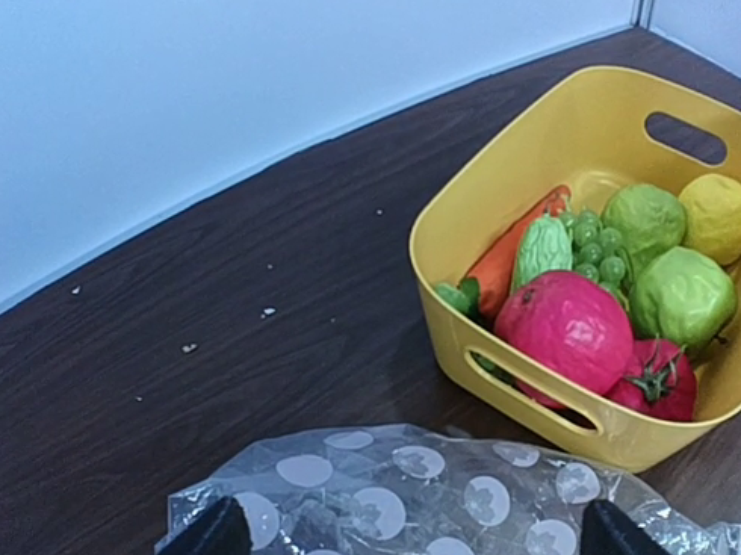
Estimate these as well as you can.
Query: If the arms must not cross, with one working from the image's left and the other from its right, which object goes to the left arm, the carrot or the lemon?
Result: the carrot
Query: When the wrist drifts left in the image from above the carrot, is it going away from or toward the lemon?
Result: away from
